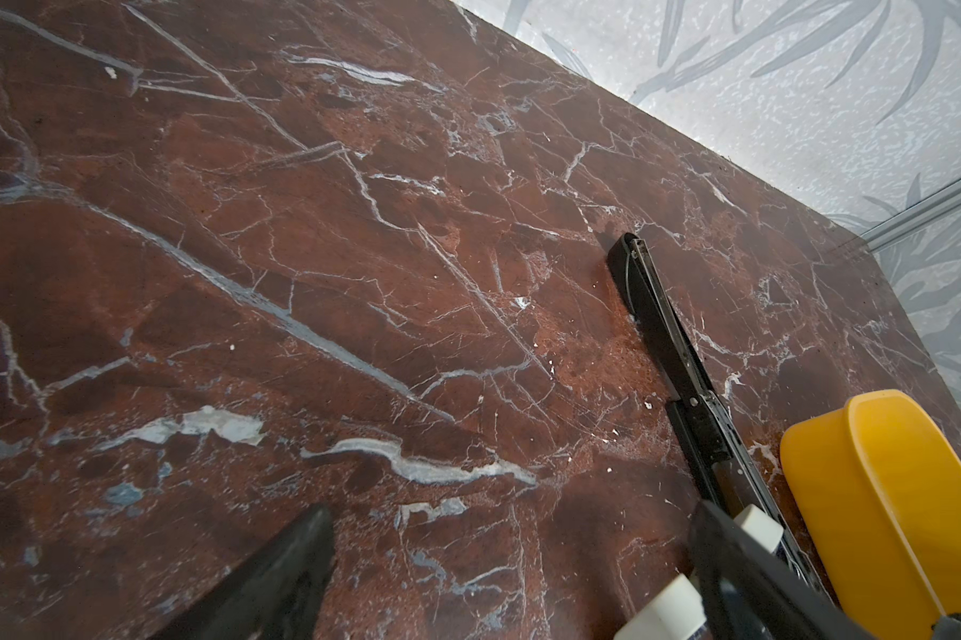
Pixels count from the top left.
[request] How big is the sideways gap from the hand to the yellow tray at (888, 554), and which way? Roughly is fine.
[reply] Right 26 cm
[request] How far away along the pointing direction is the yellow tray at (888, 554) from the gripper fingertips? Roughly is fine.
[reply] 8 cm
